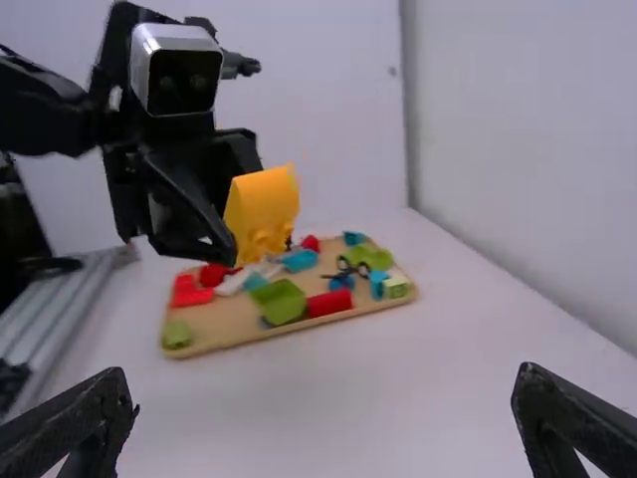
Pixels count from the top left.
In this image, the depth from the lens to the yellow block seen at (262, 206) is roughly 188 millimeters.
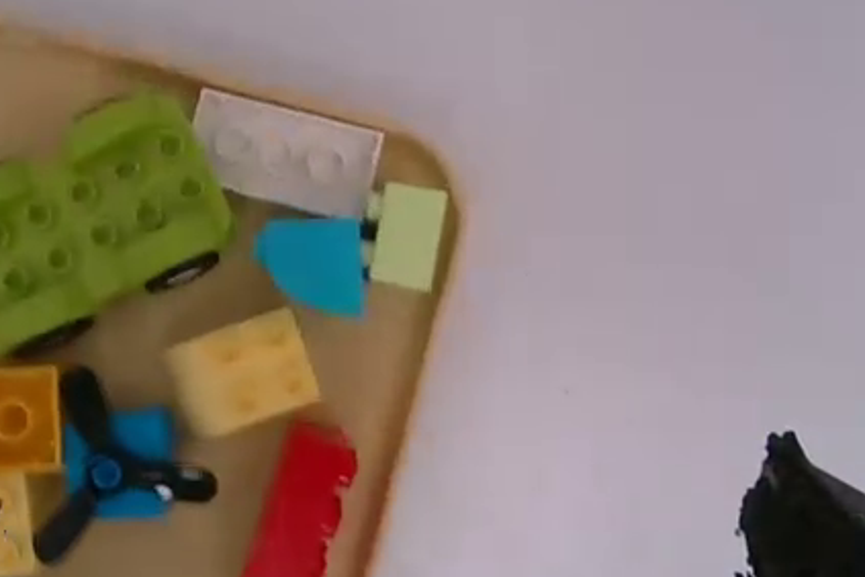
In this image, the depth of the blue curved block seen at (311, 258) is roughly 252 millimeters.
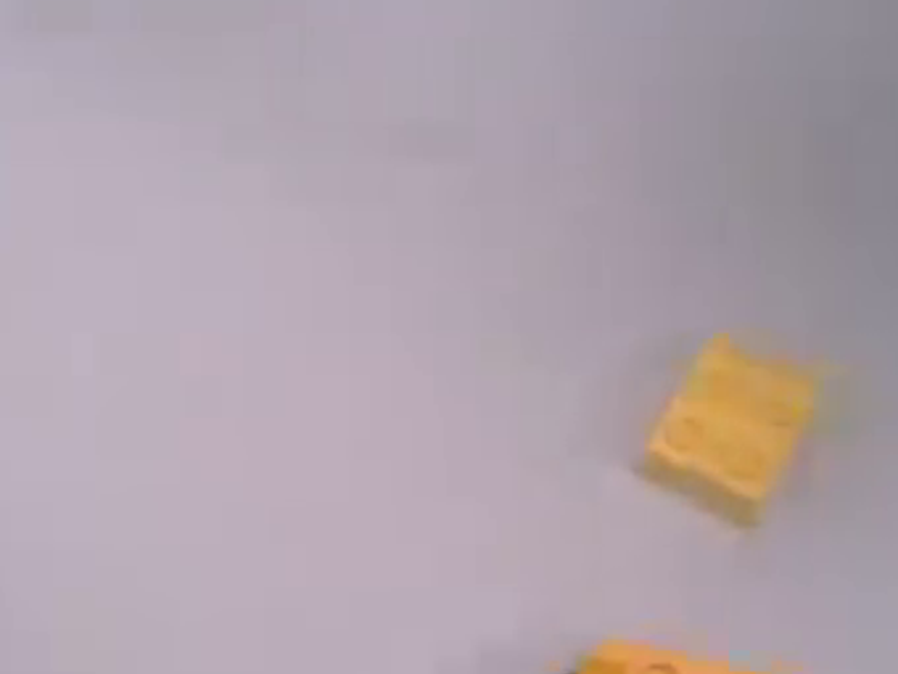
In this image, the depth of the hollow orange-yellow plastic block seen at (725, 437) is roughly 267 millimeters.
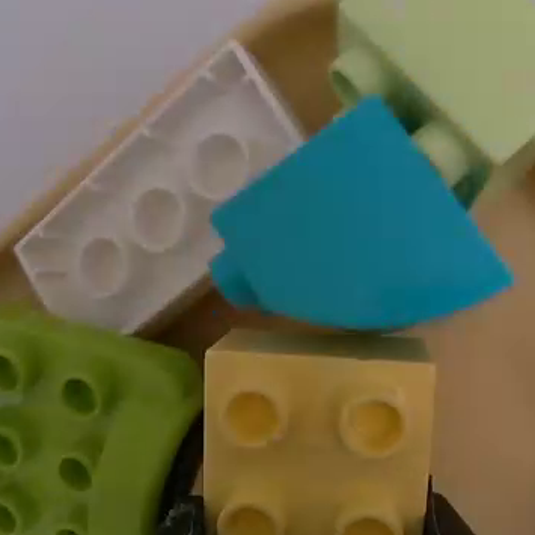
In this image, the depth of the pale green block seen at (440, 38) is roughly 81 millimeters.
